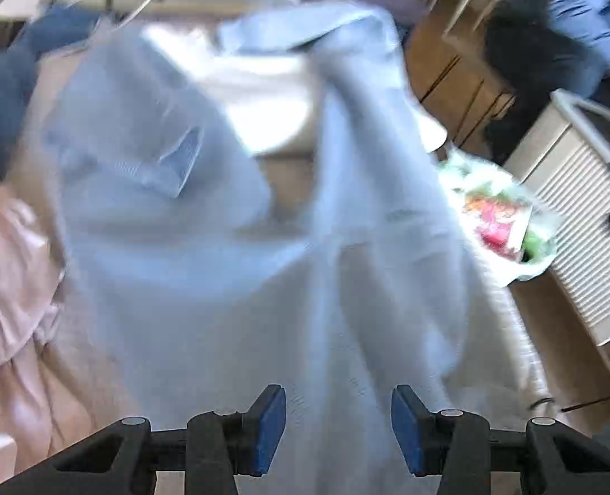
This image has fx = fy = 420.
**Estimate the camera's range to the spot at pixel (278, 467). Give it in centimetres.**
The spot at pixel (278, 467) sits about 22.5 centimetres away.

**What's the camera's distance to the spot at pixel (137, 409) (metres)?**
0.246 metres or so.

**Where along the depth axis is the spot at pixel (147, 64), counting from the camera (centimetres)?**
Approximately 29.8 centimetres.

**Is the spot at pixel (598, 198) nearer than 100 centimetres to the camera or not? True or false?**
true

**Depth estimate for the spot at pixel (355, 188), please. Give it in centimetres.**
Depth: 35.5 centimetres.

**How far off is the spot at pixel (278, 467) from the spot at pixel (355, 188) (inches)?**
Close to 9.0 inches.

